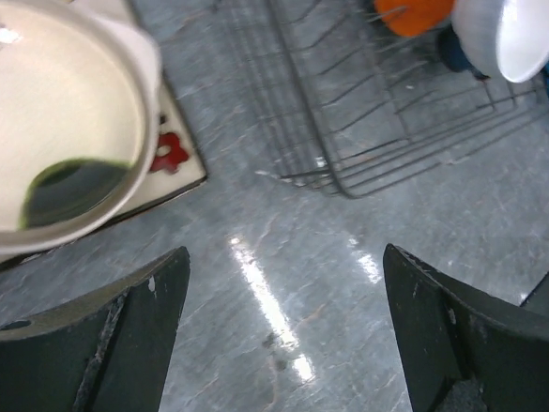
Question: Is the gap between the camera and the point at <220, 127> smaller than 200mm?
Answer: No.

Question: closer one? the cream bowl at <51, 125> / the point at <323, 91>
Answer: The cream bowl at <51, 125>.

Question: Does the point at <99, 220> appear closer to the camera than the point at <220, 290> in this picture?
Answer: Yes.

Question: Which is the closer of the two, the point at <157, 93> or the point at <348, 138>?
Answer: The point at <157, 93>.

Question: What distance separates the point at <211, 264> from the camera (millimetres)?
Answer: 327mm.

